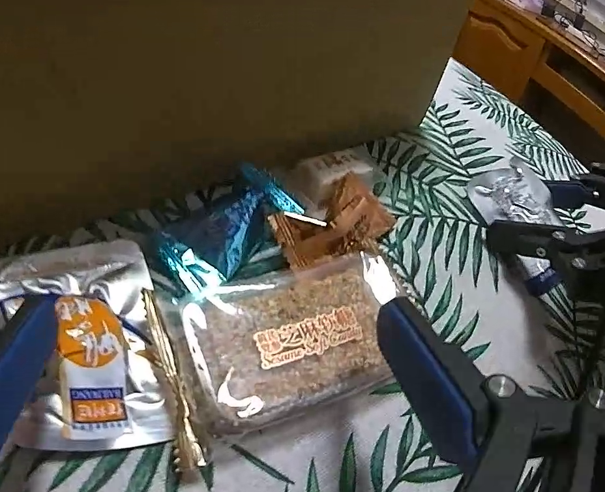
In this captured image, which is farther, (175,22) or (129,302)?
(129,302)

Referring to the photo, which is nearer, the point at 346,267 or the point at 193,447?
the point at 193,447

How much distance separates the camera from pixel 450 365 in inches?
3.46

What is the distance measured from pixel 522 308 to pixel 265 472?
0.527 feet

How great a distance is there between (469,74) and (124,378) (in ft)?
1.485

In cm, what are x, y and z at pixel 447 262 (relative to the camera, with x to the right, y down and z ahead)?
(7.9, 1.1, 20.9)

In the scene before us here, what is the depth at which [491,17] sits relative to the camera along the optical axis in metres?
1.154

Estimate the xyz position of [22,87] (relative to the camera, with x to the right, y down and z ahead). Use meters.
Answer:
(-0.086, -0.048, 0.095)

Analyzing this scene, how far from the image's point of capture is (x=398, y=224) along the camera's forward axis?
218 millimetres

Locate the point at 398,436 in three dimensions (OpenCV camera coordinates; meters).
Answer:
(0.040, 0.075, 0.143)

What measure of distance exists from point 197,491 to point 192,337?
0.179ft

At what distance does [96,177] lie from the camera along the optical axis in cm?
14.5

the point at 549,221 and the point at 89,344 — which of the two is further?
the point at 549,221

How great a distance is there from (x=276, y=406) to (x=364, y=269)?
0.067 m

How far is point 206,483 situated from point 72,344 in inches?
2.57

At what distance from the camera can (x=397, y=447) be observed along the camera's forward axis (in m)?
0.140

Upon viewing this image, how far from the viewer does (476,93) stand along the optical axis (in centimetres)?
37.4

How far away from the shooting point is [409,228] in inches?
8.58

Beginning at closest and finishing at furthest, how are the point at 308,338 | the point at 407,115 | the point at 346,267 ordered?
the point at 308,338 → the point at 346,267 → the point at 407,115

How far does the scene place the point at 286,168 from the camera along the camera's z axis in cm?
21.7

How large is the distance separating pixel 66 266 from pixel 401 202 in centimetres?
17.9

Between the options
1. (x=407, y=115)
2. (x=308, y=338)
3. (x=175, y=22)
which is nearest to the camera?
(x=175, y=22)

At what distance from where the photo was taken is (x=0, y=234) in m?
0.134
